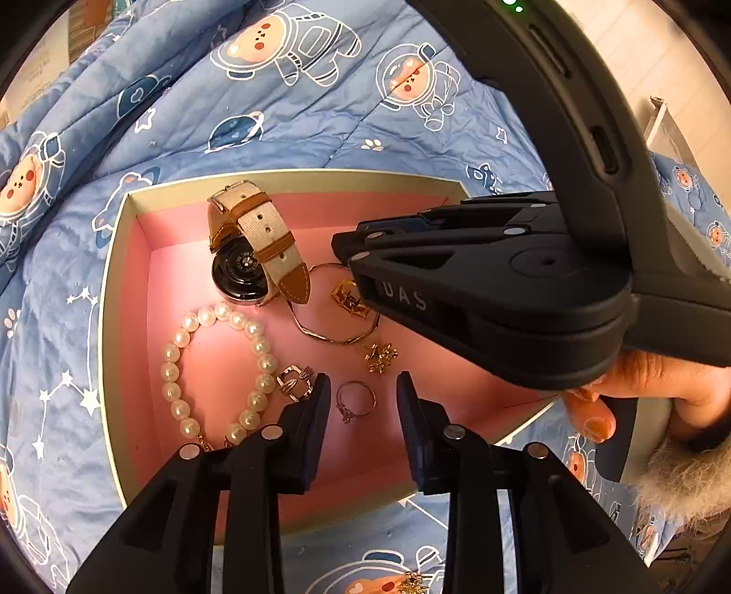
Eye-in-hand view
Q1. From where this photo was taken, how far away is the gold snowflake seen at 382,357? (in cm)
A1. 14.9 centimetres.

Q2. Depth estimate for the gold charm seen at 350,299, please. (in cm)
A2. 15.3 centimetres.

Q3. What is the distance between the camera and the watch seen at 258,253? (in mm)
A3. 96 millimetres.

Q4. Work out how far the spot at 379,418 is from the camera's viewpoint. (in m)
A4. 0.136 metres.

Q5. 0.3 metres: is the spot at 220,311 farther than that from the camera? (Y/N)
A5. N.

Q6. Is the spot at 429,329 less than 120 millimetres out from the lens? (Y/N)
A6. Y.

